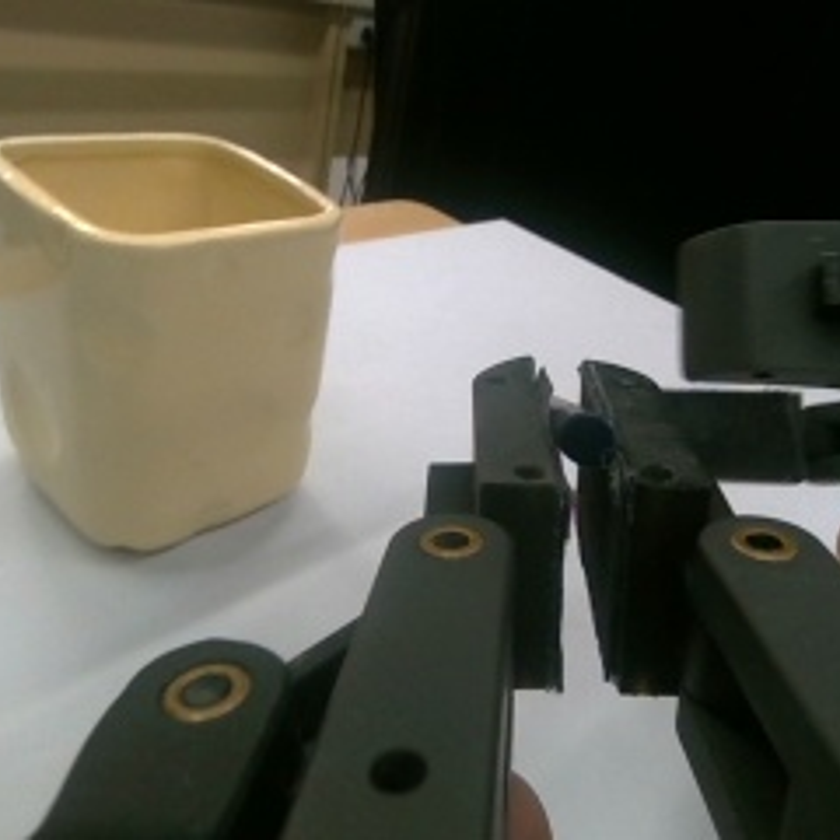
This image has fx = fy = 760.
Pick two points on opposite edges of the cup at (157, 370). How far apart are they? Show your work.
Physical size ≈ 13.7 cm
Edge pixels: (157, 134), (157, 547)
Size in pixels = 547 − 134 = 413 px
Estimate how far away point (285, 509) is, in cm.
28.2
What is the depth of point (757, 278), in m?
0.114
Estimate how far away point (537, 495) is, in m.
0.082
